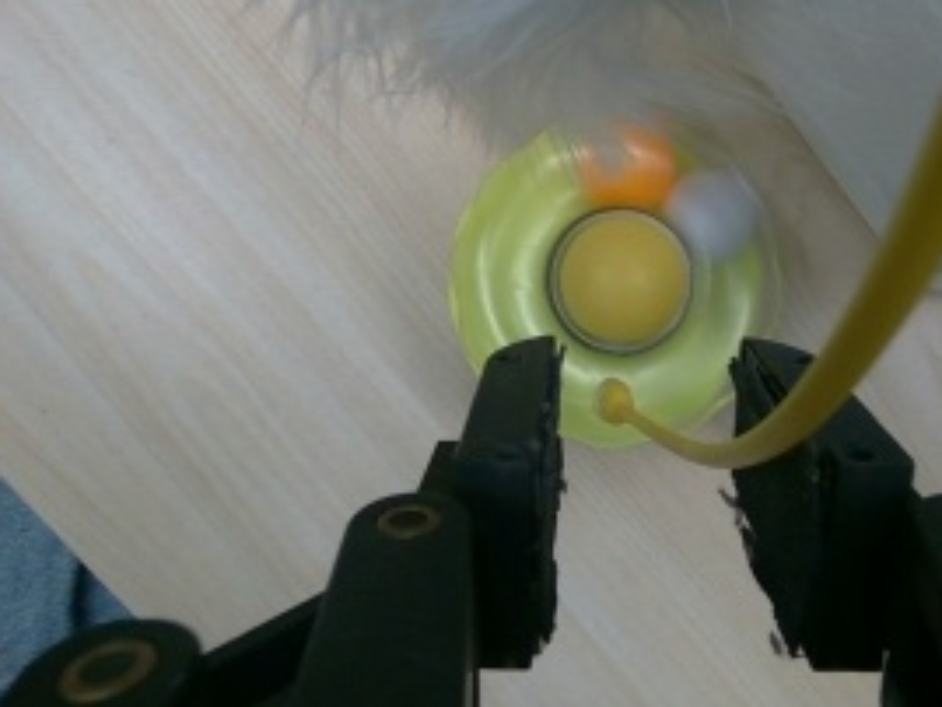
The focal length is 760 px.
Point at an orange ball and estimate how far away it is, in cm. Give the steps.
Location: (628, 166)
Endpoints: (578, 165), (676, 171)
Span in pixels = sqrt((676 - 578)^2 + (171 - 165)^2) = 98 px
Physical span: about 2.5 cm
Depth = focal length * physical span / span in pixels = 760 * 2.5 / 98 = 19.4 cm
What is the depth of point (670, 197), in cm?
19.2
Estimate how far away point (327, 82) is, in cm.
23.5
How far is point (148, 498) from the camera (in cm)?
24.3
